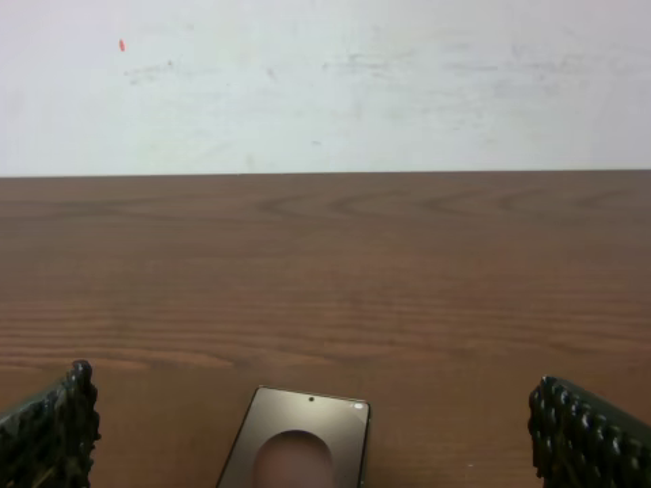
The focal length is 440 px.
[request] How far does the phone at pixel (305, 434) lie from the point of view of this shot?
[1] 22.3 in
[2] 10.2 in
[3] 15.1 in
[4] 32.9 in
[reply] 2
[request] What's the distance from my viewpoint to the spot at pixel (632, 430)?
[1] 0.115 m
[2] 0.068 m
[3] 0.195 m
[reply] 2
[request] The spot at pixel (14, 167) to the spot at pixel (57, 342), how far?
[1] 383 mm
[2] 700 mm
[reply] 1
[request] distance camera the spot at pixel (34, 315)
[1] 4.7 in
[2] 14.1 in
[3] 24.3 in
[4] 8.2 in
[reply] 2
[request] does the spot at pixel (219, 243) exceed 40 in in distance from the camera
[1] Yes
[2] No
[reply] 2
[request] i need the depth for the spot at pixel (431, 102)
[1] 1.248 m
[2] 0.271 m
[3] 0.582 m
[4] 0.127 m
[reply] 3
